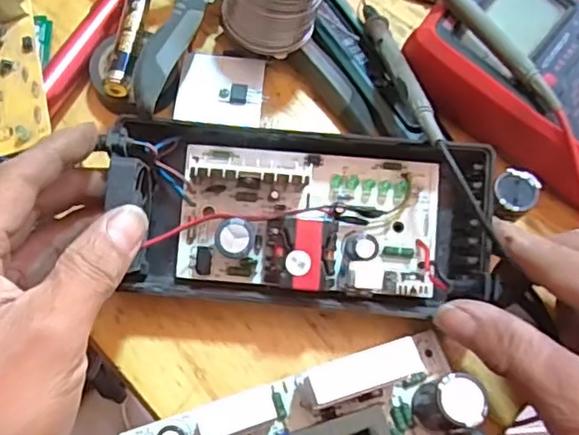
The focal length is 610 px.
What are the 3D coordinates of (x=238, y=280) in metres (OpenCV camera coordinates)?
(-0.026, 0.031, 0.304)

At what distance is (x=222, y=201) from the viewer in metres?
0.306

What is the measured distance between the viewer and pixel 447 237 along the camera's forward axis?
0.320 meters

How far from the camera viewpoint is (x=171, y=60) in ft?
0.980

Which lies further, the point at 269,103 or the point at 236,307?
the point at 269,103

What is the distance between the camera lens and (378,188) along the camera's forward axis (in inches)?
12.27

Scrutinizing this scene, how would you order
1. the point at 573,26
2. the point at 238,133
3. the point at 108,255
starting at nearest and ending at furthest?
the point at 108,255 < the point at 238,133 < the point at 573,26

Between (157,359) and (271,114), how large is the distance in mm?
151

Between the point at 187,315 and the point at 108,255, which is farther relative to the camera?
the point at 187,315

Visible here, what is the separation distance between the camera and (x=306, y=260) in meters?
0.275

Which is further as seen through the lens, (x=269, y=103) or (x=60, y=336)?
(x=269, y=103)

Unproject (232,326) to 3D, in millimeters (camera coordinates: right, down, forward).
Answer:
(-29, 54, 307)

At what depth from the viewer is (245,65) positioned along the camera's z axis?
349 mm

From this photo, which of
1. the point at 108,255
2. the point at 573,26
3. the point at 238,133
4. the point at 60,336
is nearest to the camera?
the point at 60,336

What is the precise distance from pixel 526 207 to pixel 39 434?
0.236 metres

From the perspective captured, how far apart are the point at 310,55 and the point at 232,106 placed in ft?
0.186

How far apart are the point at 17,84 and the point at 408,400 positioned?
0.814ft

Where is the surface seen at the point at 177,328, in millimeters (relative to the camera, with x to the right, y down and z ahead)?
(-56, 56, 304)

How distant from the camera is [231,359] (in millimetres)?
301

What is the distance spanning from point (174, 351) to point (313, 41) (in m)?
0.191

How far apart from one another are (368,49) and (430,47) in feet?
0.154

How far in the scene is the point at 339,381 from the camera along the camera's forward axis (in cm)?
25.3

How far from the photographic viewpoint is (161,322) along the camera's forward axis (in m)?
0.304
